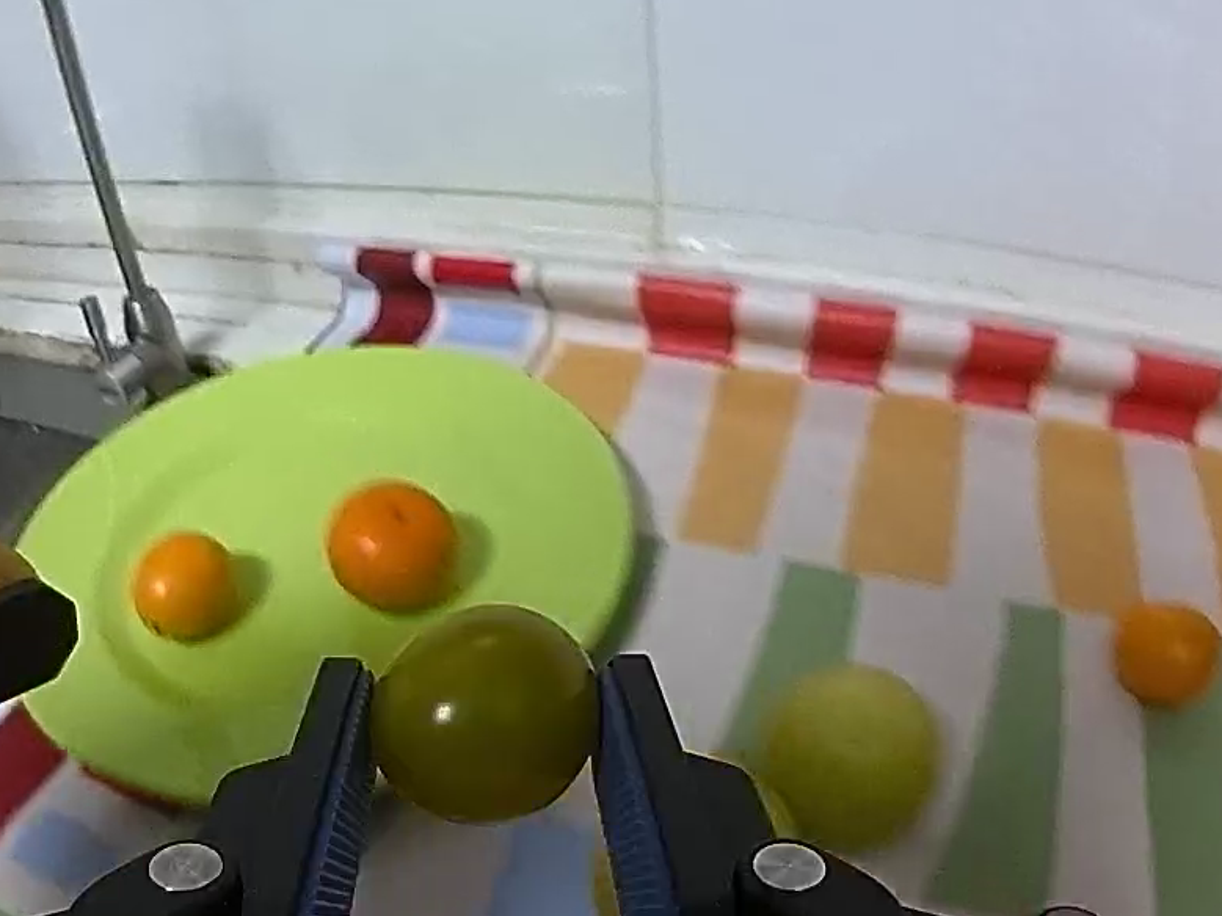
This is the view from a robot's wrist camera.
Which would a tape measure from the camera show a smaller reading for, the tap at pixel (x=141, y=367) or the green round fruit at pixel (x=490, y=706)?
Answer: the green round fruit
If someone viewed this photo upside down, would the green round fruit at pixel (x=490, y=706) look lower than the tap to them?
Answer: no
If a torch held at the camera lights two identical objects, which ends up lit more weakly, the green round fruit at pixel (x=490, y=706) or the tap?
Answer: the tap
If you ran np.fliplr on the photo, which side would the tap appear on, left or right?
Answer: right
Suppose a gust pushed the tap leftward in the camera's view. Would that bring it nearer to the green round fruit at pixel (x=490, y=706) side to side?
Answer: no
